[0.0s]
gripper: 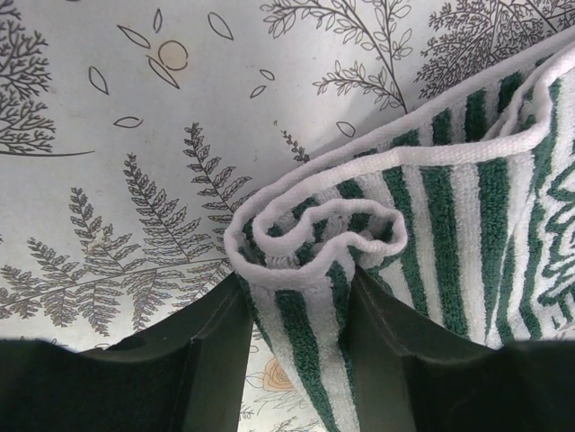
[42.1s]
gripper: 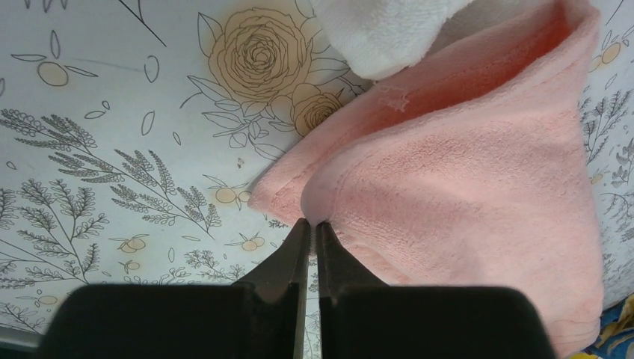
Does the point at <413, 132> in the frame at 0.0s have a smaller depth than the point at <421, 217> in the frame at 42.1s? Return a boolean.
True

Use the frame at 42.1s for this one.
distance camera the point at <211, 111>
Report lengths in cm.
14.3

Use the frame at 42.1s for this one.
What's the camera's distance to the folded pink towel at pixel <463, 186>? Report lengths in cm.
18.5

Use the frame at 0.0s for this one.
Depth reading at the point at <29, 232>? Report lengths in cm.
11.3

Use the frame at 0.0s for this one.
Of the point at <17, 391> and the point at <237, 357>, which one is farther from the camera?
point at <237, 357>

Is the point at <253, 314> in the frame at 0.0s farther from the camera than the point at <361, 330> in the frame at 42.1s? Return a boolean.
True

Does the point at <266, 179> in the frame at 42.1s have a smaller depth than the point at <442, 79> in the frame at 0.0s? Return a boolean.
False

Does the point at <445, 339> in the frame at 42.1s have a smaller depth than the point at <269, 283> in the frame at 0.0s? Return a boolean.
True

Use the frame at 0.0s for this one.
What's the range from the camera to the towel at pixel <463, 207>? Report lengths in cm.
12.5

